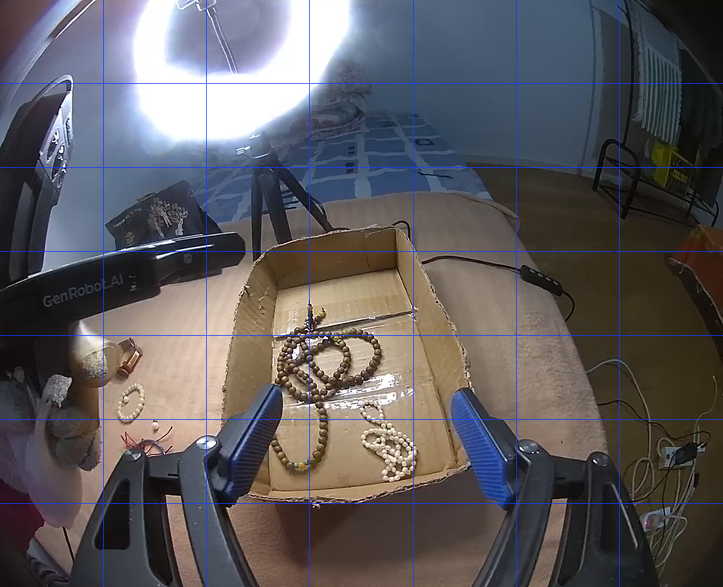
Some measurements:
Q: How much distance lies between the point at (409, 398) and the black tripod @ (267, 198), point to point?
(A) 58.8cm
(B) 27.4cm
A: B
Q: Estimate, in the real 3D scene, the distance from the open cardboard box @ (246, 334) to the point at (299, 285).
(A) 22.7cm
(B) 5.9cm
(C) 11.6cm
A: C
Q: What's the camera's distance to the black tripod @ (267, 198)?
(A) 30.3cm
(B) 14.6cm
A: A
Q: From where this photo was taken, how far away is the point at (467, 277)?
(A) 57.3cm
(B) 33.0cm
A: B
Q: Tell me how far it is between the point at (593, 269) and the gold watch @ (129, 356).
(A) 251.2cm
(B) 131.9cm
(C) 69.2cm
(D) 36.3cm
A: B
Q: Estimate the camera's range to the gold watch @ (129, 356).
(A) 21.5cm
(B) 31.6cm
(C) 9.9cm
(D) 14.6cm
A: B
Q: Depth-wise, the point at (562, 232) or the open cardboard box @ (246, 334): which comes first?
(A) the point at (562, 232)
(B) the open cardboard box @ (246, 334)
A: B
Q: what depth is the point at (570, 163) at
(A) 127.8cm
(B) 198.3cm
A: A
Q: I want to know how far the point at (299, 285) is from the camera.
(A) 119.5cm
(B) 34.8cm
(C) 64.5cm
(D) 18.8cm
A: B
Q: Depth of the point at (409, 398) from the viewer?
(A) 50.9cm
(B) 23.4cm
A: B
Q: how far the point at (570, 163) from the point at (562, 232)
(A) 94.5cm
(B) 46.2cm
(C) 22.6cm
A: A
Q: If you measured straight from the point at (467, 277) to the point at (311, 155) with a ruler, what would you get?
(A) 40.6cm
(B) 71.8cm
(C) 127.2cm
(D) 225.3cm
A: B
